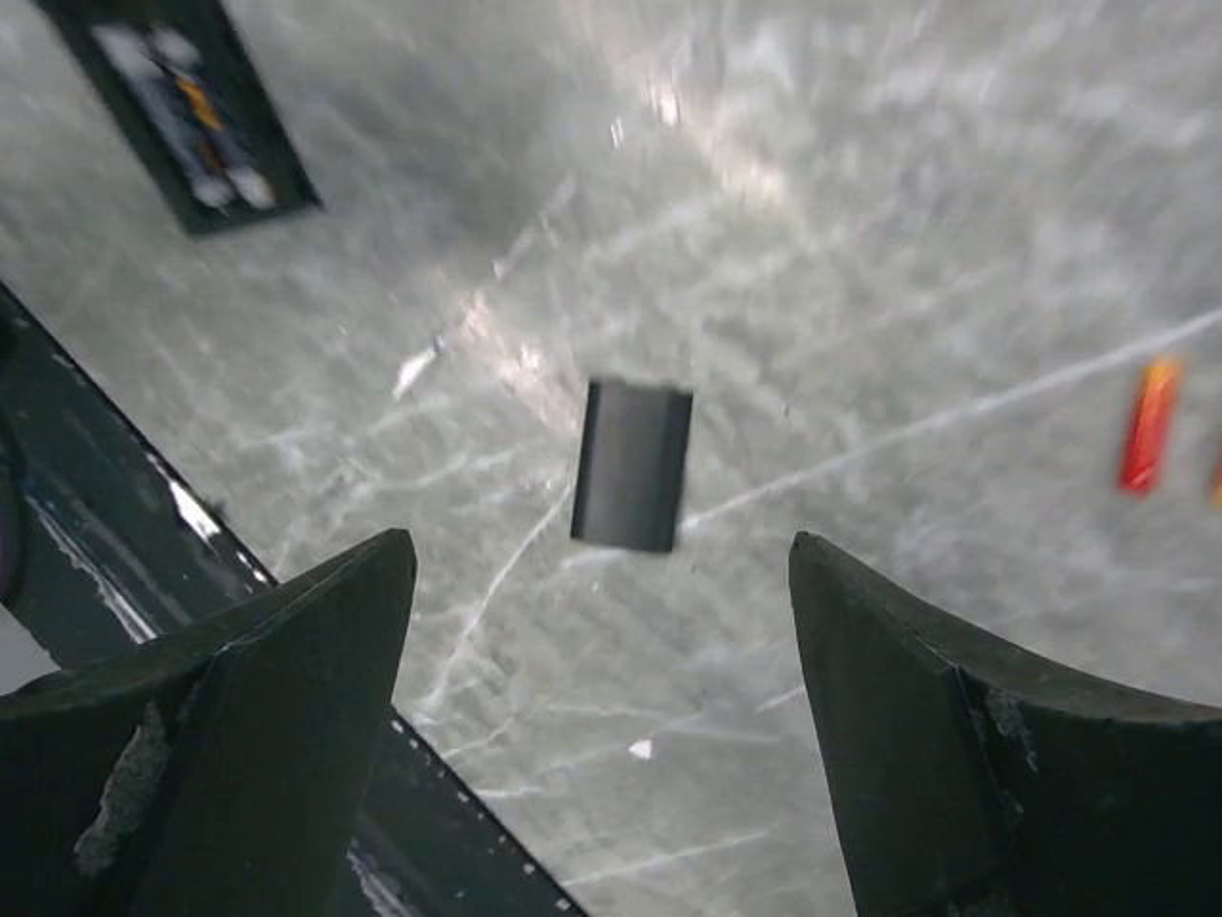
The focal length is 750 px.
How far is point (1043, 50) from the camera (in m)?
0.24
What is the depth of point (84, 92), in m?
0.32
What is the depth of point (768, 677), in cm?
28.6
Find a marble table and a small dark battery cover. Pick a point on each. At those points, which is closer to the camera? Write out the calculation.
Marble table: pixel (917, 230), depth ≈ 25.5 cm
Small dark battery cover: pixel (634, 467), depth ≈ 28.3 cm
Comparison: 25.5 < 28.3
Closer to the camera: marble table
